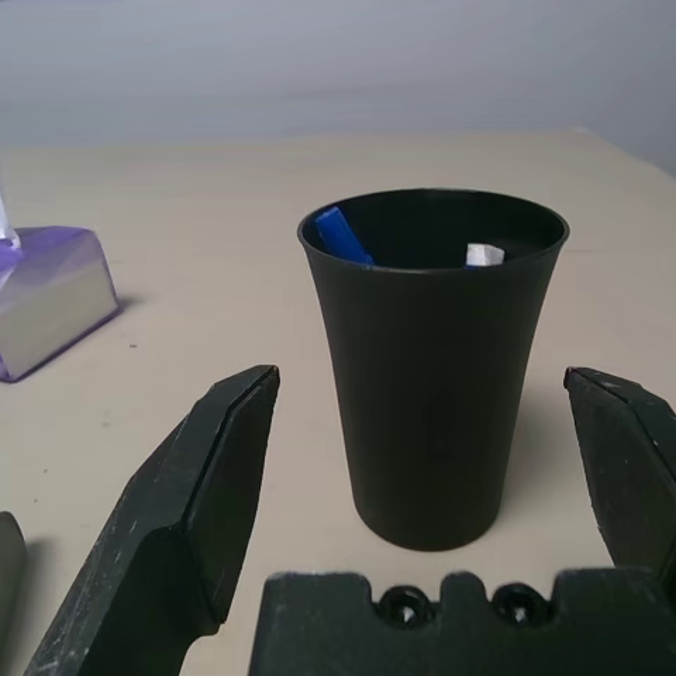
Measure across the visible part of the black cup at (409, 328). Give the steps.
True span ≈ 12.9 cm
Edge pixels: (362, 517), (444, 189)
Span in the image = √((444 − 362)² + (517 − 189)²) = 338 px
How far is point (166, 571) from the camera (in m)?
0.08
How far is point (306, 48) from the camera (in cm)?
131.3
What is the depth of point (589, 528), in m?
0.21
